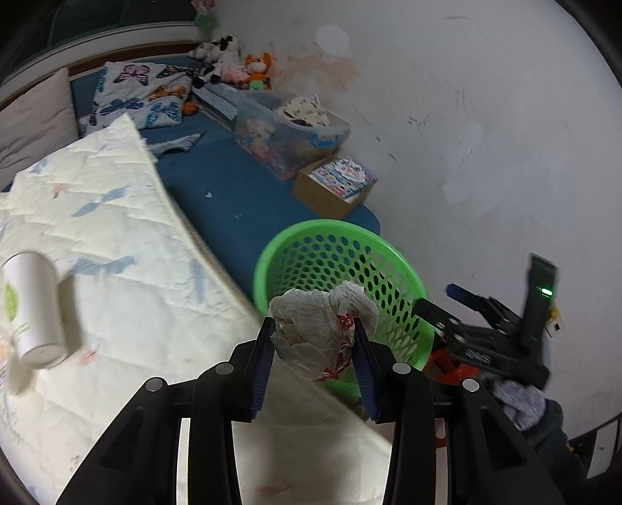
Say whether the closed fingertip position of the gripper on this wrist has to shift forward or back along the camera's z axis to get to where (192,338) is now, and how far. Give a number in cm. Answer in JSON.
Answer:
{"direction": "forward", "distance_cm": 4.6}

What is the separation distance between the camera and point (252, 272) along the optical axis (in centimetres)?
60.4

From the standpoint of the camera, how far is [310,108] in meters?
0.764

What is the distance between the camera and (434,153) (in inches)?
27.12

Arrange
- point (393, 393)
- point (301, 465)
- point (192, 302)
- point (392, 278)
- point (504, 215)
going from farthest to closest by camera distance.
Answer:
1. point (504, 215)
2. point (392, 278)
3. point (192, 302)
4. point (301, 465)
5. point (393, 393)

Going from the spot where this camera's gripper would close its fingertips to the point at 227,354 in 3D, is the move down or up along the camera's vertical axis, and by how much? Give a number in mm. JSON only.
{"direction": "down", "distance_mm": 40}

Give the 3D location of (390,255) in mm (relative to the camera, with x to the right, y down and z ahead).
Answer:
(138, -15, 394)

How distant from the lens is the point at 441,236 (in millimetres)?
805

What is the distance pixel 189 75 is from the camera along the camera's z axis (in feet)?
3.054

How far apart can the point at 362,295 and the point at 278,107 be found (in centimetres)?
101.3

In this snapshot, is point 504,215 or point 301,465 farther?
point 504,215

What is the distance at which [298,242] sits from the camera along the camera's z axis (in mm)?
359

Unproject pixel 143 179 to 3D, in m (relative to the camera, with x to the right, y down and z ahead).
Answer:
(-0.227, -0.116, 0.252)

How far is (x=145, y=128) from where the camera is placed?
2.769ft

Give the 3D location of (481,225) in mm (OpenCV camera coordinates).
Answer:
(600, -138, 678)

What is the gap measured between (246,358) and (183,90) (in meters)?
1.510

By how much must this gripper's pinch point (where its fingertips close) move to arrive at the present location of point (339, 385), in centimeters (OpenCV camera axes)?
(3.1, 9.2, 9.7)

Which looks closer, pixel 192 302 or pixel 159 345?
pixel 159 345

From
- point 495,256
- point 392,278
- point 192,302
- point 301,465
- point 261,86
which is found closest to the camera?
point 301,465

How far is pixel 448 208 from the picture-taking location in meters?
0.742

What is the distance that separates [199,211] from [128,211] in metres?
0.464

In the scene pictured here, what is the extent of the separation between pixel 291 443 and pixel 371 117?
979 millimetres

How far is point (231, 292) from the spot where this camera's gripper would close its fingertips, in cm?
11.4

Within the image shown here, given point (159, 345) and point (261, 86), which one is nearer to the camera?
point (159, 345)

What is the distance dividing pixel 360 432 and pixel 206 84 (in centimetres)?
158.1

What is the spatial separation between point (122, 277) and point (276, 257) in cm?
19.5

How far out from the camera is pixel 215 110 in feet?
3.303
